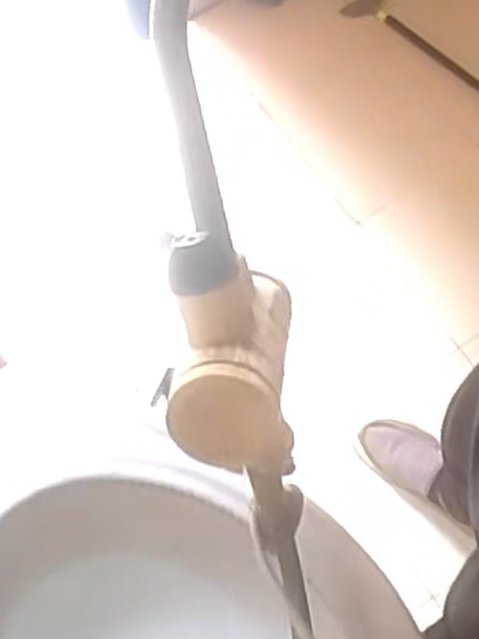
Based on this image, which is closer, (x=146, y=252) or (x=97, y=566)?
(x=97, y=566)

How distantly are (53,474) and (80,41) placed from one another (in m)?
1.531

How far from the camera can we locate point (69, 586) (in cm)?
68.8

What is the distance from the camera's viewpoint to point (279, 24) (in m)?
1.659

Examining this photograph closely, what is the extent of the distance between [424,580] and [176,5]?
1.158 m

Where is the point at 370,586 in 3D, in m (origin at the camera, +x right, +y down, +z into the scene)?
(0.096, 0.197, 0.613)

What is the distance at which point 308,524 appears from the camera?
616 millimetres

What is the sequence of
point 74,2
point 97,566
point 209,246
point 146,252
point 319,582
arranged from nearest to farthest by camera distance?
point 209,246
point 319,582
point 97,566
point 74,2
point 146,252

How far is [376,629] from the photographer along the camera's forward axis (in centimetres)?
60.2

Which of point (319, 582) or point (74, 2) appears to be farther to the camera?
point (74, 2)

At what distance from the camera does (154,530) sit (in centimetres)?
70.8

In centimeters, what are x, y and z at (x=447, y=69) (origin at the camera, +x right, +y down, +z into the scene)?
(43.5, -52.2, 168.6)

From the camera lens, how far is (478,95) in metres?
1.659

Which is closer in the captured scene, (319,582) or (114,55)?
(319,582)

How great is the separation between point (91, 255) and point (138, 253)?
0.412ft

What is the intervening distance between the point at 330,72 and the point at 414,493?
85.8 centimetres

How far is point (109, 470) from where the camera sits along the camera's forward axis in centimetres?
65.3

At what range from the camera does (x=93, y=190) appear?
207.0 centimetres

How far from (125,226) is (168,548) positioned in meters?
1.458

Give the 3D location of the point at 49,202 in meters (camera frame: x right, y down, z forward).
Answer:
(-0.497, -0.307, 2.076)

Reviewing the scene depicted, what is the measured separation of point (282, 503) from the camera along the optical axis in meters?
0.538

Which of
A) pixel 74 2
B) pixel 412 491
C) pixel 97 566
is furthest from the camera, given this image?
pixel 74 2

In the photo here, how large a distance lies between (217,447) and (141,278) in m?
1.676
